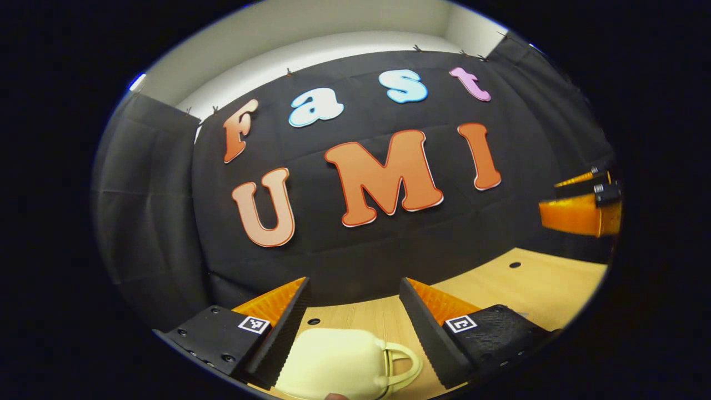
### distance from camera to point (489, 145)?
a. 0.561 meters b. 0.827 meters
a

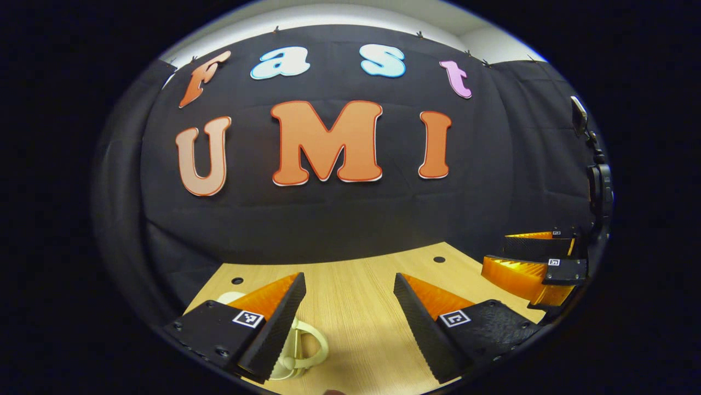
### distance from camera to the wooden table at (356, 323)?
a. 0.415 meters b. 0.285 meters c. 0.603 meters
a

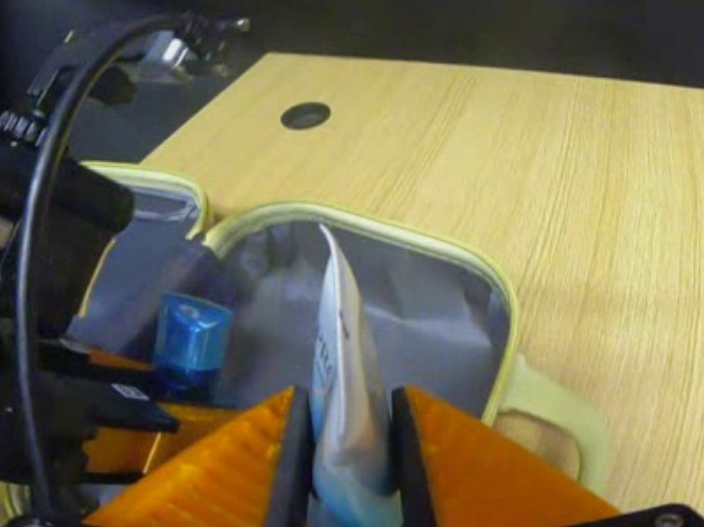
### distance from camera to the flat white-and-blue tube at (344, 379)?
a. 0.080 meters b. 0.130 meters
b

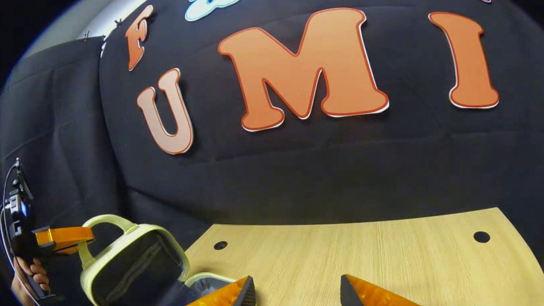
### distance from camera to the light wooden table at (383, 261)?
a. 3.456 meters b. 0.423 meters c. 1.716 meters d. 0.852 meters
b

